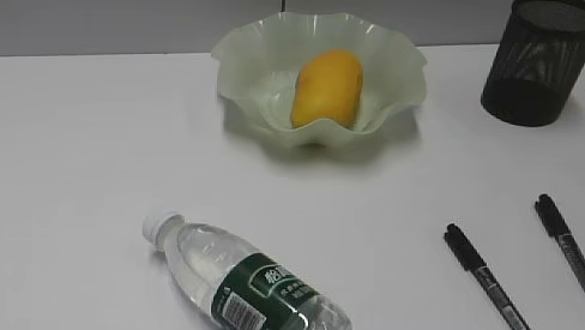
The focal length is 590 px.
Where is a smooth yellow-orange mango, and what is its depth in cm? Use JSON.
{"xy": [329, 84], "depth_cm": 55.9}
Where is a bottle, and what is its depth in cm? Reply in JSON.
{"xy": [289, 324], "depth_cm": 36.7}
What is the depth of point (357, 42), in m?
0.632
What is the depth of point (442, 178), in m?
0.538
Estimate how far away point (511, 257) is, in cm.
47.0
